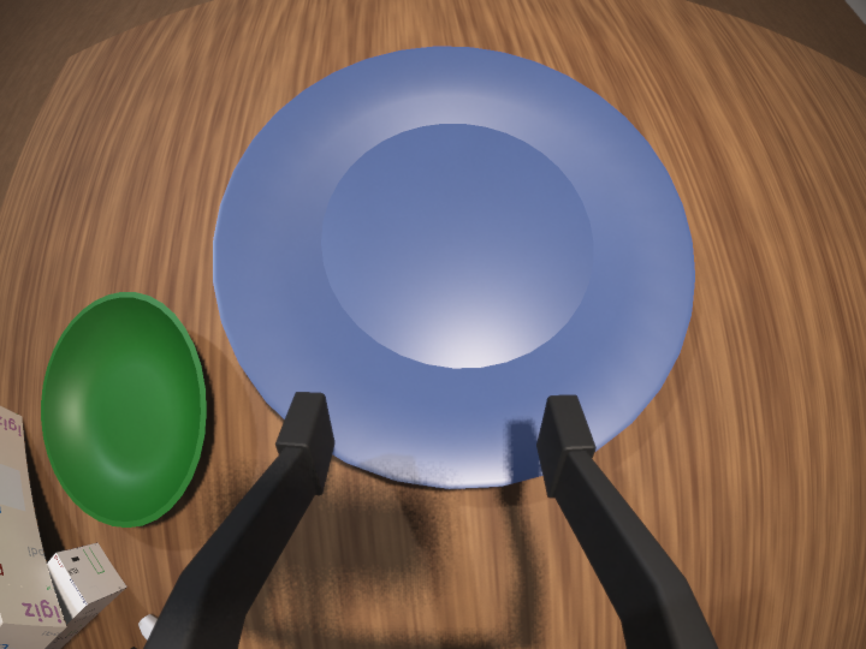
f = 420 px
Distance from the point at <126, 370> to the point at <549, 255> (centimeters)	23.0
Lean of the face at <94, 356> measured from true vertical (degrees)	56
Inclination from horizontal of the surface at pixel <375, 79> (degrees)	21
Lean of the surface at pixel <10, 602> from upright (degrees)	0
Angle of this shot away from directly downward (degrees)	15
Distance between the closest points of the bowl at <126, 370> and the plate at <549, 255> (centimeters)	1.6
